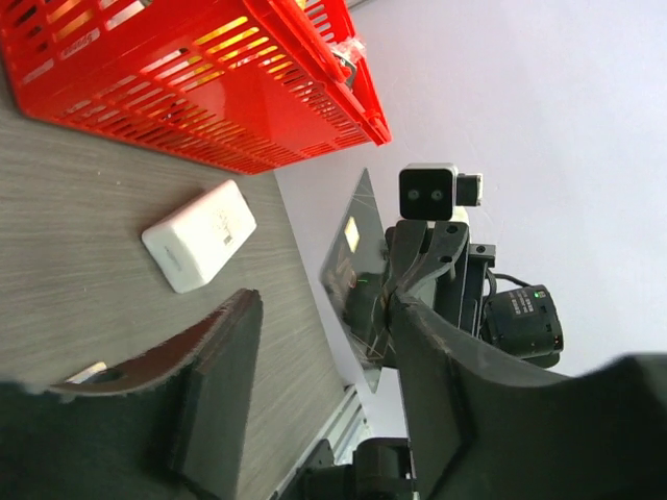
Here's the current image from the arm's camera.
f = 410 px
The distance from the camera to the spot at (648,50) is 65.6 centimeters.
The nearer to the camera, of the spot at (187,334) and the spot at (155,478), is the spot at (155,478).
The scene depth at the spot at (8,357) is 26.0 centimeters.
The distance from the spot at (648,50) to the spot at (586,370) is 53.7 centimeters.
